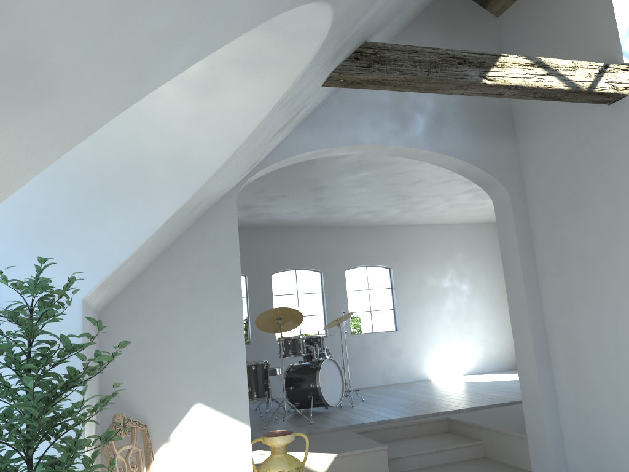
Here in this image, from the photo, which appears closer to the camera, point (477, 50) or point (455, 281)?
point (477, 50)

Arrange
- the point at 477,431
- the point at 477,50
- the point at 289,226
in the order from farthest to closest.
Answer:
the point at 289,226 → the point at 477,431 → the point at 477,50

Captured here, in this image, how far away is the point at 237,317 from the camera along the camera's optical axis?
13.5 ft

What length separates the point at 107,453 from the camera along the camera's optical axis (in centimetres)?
318

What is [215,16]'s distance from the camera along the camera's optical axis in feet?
3.54

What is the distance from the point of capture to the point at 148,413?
3.79 metres

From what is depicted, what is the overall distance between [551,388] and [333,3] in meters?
4.20

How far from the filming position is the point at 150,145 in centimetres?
267

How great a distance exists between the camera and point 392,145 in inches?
189

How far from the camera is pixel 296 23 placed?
6.81ft

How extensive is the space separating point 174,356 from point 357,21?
8.59ft

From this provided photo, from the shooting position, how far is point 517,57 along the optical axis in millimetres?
3783

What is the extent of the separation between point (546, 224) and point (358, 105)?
1993mm

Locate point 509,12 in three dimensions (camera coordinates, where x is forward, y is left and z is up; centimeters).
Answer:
(529, -189, 217)

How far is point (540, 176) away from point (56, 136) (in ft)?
15.5

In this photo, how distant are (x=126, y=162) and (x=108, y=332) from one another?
1617 mm

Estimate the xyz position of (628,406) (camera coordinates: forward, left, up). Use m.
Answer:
(4.12, -2.37, -1.29)

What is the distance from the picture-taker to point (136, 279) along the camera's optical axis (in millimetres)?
3935

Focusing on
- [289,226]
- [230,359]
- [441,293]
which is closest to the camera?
[230,359]

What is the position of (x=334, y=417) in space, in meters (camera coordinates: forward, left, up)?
(6.65, -0.24, -2.22)

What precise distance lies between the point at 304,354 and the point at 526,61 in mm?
4651

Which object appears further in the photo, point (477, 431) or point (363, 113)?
point (477, 431)

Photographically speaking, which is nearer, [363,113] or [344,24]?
[344,24]
